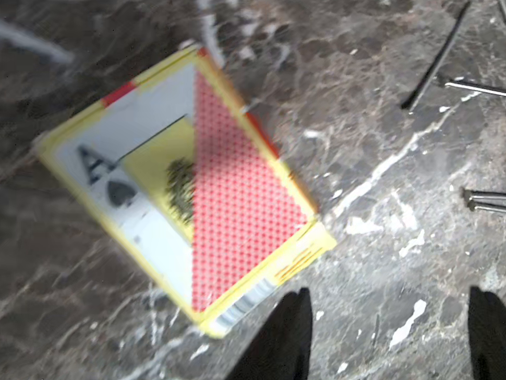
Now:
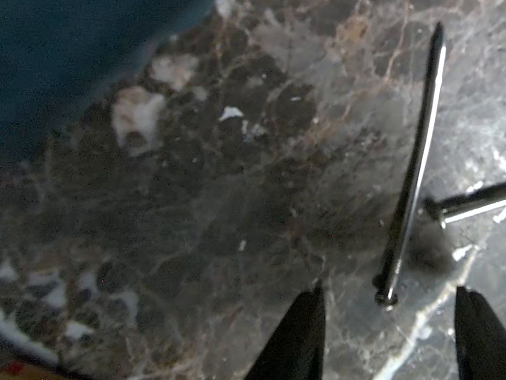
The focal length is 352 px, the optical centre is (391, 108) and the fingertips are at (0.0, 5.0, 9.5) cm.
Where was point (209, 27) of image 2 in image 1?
out of view
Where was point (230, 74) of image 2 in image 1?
out of view
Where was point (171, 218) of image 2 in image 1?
[330, 20]
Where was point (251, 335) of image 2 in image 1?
[332, 104]
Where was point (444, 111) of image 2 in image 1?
[459, 36]
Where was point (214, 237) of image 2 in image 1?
[343, 40]
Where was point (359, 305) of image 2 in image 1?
[390, 114]
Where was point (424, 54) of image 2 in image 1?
[460, 9]
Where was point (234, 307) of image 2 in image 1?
[333, 83]
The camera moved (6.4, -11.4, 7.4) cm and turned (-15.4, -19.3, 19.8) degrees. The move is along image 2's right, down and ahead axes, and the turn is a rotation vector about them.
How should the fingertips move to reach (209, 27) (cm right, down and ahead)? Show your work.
Same point in image 1: out of view, so can't triangulate
Depth ≈ 8.4 cm
Right of the camera = (x − centre x) × depth / focal length = (209 − 391) × 8.4 / 352 = -4.3 cm
Down from the camera = (y − centre y) × depth / focal length = (27 − 108) × 8.4 / 352 = -1.9 cm
From the fingertips = (right, down, depth) − fingertips = (-4.3, -1.9, 8.4) − (0.0, 5.0, 9.5) = (-4.3, -6.9, -1.1) cm
Would the fingertips close on that exact spot? no
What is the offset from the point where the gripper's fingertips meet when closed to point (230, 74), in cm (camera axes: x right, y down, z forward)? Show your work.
Same point in image 1: out of view, so can't triangulate
Depth ≈ 8.7 cm
Right of the camera = (x − centre x) × depth / focal length = (230 − 391) × 8.7 / 352 = -4.0 cm
Down from the camera = (y − centre y) × depth / focal length = (74 − 108) × 8.7 / 352 = -0.8 cm
From the fingertips = (right, down, depth) − fingertips = (-4.0, -0.8, 8.7) − (0.0, 5.0, 9.5) = (-4.0, -5.8, -0.8) cm
Would the fingertips close on that exact spot? no
